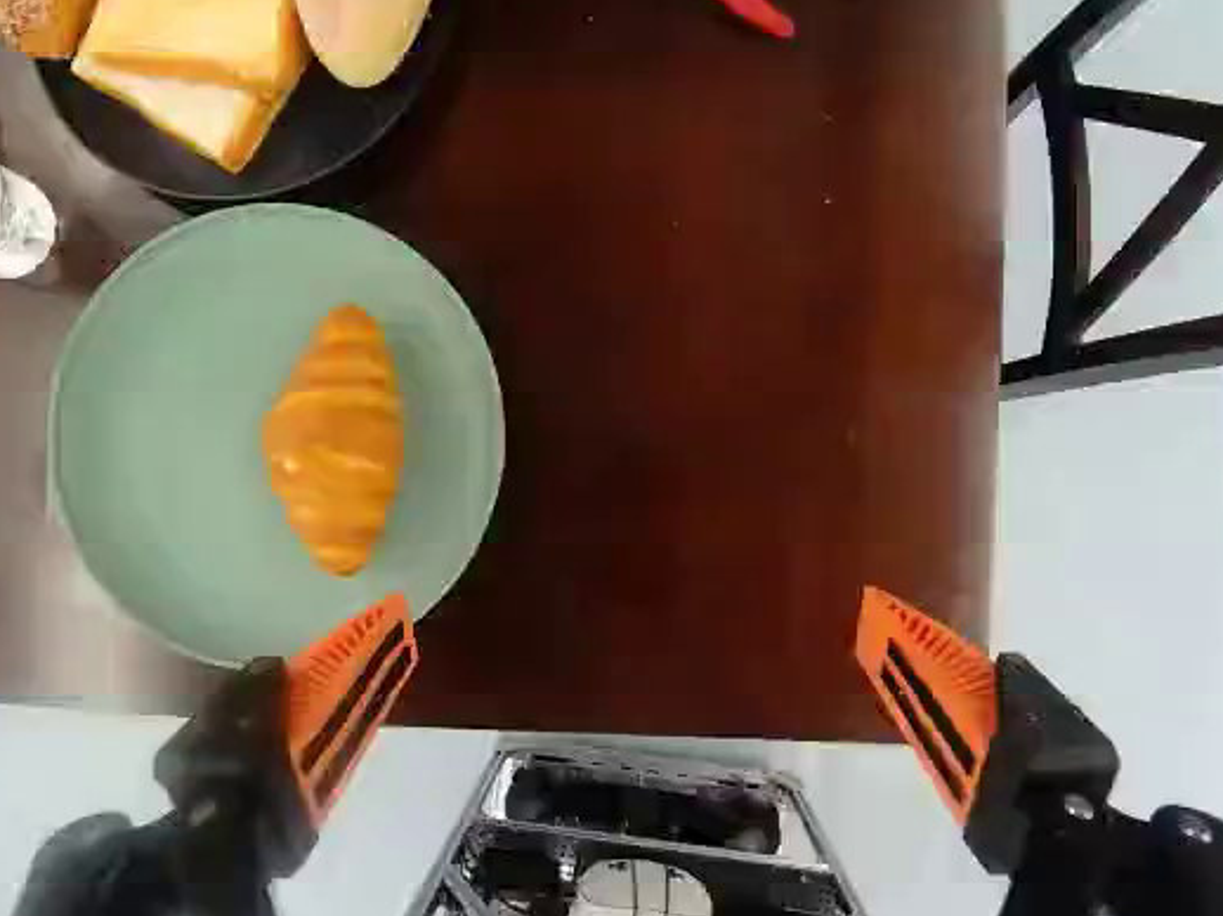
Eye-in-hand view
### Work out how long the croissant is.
about 13.8cm

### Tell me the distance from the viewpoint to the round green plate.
about 31.1cm

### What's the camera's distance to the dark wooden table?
about 32.0cm

